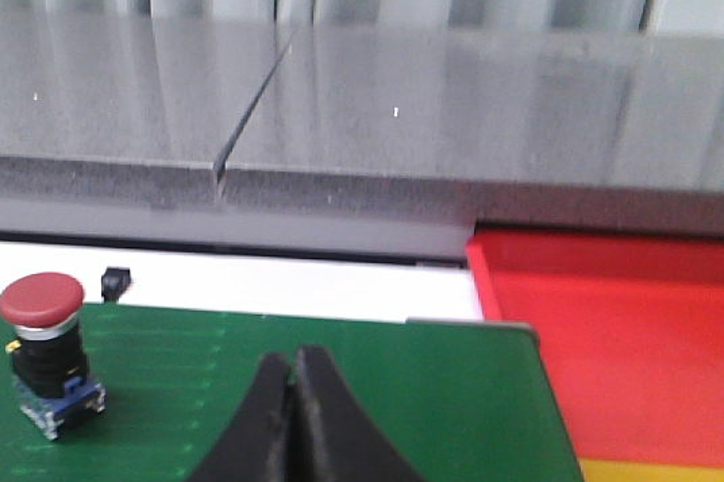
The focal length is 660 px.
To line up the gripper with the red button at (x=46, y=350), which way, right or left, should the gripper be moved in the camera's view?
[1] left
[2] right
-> 1
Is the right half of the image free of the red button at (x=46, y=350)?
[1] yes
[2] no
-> 1
